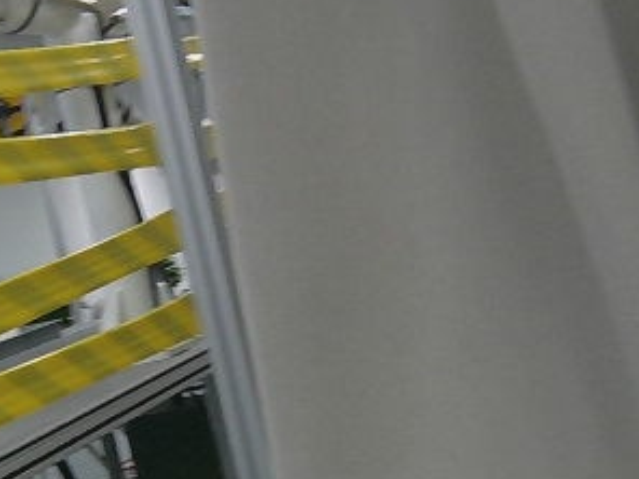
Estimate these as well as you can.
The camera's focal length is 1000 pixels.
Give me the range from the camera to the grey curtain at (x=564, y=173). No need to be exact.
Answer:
66 centimeters
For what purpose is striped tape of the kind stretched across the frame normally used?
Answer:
It is normally used to mark a hazard or to cordon off an area.
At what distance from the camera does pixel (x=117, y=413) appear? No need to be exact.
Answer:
181 centimeters
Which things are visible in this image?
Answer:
A broad grey surface, a metal frame, four yellow striped bands, and some white equipment with dark cables are visible.
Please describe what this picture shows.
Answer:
The picture shows a large, plain grey surface filling the right side, beside a metal frame with bands of yellow striped tape across it and white equipment behind.
